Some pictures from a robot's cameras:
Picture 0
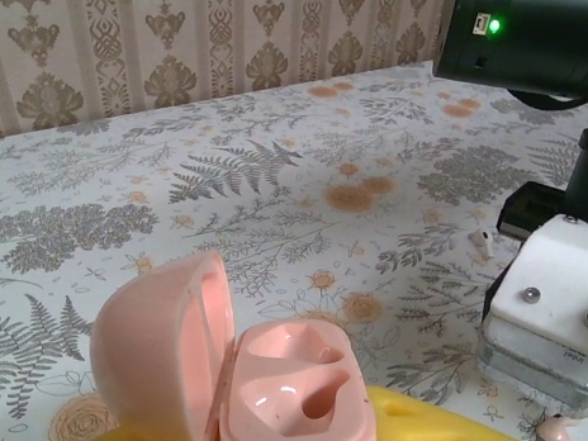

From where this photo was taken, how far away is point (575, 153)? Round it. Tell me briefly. It's 58 cm away.
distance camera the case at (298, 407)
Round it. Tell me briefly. Looks like 7 cm.
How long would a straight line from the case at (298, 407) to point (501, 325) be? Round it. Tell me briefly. 12 cm or so.
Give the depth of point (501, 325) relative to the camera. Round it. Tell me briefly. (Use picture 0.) I'd say 17 cm.
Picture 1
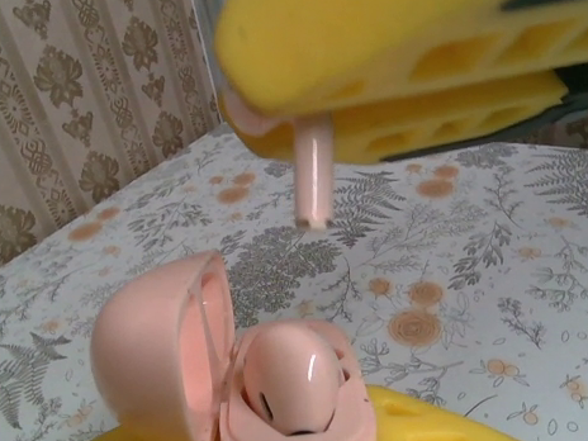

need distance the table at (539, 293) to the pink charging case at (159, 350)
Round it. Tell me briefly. My estimate is 40 cm.
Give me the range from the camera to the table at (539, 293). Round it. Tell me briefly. Depth: 39 cm.
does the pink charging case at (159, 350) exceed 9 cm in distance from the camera no
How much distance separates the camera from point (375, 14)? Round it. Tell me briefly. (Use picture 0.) About 75 cm.
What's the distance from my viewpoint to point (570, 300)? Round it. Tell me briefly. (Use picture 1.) I'd estimate 38 cm.
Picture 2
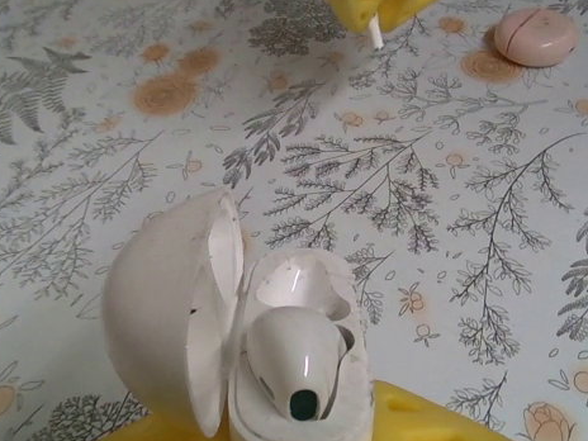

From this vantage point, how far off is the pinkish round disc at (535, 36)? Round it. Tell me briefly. 32 cm, roughly.
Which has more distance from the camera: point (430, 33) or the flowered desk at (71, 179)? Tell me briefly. Point (430, 33), it's more distant.
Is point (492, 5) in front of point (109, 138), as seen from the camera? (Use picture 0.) yes
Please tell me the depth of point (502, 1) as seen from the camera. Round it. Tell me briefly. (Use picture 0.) The depth is 17 cm.
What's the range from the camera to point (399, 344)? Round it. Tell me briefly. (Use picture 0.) 33 cm from the camera.
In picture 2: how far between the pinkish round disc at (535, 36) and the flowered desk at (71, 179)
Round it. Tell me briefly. About 30 cm apart.
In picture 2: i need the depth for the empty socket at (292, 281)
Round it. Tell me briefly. 9 cm or so.
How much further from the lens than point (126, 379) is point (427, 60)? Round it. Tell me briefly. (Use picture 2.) Roughly 28 cm.
